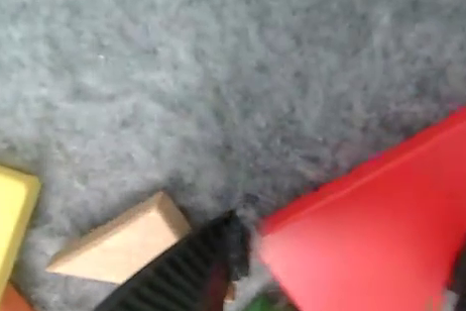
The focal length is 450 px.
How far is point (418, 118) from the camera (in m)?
0.10
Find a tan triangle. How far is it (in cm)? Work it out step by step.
Pixel: (115, 250)
Opposite edges: (75, 275), (181, 213)
Size in pixels = sqrt((181 - 75)^2 + (275 - 213)^2) = 123 px
Actual size: about 3.1 cm
Depth = focal length * actual size / size in pixels = 450 * 3.1 / 123 = 11.3 cm
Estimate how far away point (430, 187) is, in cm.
10.4
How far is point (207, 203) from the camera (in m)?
0.12
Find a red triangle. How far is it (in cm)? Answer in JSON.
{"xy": [362, 250], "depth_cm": 11.1}
